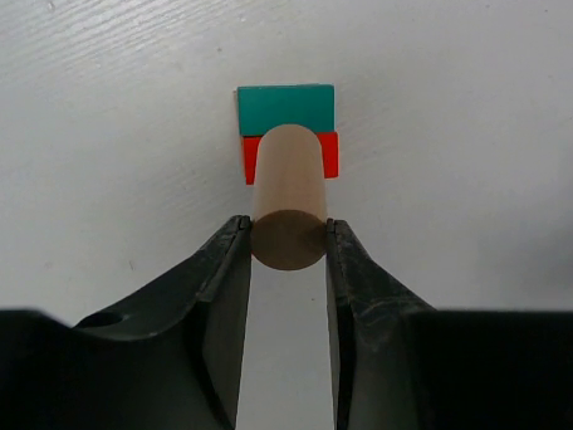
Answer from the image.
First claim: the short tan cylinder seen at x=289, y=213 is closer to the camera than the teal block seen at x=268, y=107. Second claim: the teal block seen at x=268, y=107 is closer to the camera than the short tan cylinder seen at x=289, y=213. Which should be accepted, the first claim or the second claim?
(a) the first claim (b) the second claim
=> a
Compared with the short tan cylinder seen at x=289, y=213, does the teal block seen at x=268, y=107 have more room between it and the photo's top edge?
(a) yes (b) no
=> b
